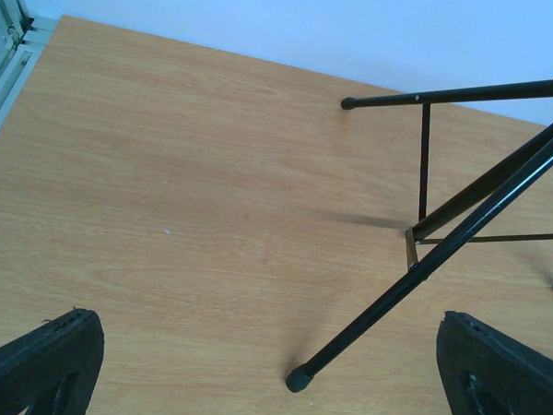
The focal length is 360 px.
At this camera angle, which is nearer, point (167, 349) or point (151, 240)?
point (167, 349)

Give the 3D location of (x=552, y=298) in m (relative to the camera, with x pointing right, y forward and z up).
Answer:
(0.357, 0.474, -0.118)

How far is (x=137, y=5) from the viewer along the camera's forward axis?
479mm

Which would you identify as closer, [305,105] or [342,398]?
[342,398]

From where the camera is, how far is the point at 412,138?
550 millimetres

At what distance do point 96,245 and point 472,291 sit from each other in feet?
1.427

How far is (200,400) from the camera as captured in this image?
31.7 centimetres

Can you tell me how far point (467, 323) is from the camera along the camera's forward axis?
0.272 feet

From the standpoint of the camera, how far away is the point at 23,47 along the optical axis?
1.563ft

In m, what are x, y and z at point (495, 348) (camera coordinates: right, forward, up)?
(0.043, 0.072, -0.028)

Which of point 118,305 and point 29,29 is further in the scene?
point 29,29

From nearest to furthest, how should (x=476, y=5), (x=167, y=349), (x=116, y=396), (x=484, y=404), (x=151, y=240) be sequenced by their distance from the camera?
(x=484, y=404) < (x=116, y=396) < (x=167, y=349) < (x=151, y=240) < (x=476, y=5)

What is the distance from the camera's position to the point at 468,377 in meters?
0.082

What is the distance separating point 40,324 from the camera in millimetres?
311

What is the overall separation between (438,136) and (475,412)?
0.555 meters

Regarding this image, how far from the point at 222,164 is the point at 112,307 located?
0.201 m

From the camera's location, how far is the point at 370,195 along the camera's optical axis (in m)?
0.477

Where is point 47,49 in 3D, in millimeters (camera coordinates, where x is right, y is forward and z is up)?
(-297, 453, 205)

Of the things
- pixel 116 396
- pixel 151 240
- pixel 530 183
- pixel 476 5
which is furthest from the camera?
pixel 476 5

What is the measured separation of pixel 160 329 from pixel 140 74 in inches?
13.06

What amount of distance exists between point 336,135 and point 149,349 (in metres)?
0.360

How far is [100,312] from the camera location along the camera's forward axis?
0.328 metres

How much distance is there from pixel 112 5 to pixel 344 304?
1.608 feet
